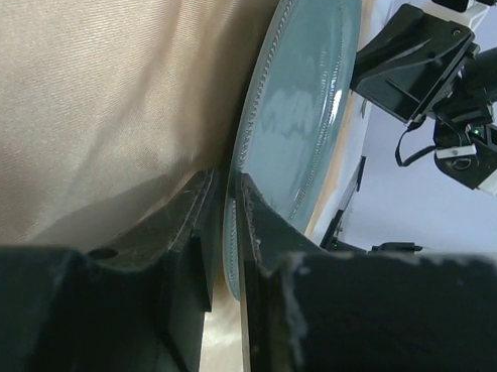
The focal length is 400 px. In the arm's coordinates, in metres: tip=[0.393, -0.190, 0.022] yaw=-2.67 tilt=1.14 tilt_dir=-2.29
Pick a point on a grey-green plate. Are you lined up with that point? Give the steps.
Grey-green plate: at (296, 97)
Going straight down, the gripper lands at: (189, 165)
Offset right in the image: about 0.110 m
Offset up in the image: about -0.017 m, ignoring height (the point only appears above the landing spot because of the viewpoint)
Image right, in the arm's axes = (cos(yaw), sin(yaw)) = (cos(-2.67), sin(-2.67)) = (-0.891, -0.454)
Image up, in the arm's axes = (-sin(yaw), cos(yaw)) = (0.454, -0.891)
Move = offset right * image right + offset up * image up = 0.110 * (-0.891, -0.454) + (-0.017) * (0.454, -0.891) = (-0.106, -0.035) m
New position = tip + move = (0.393, -0.190) + (-0.106, -0.035) = (0.287, -0.225) m
Distance to move = sqrt((-0.106)^2 + (-0.035)^2) = 0.112 m
Lined up (within 0.02 m)? 0.112 >= 0.02, so no
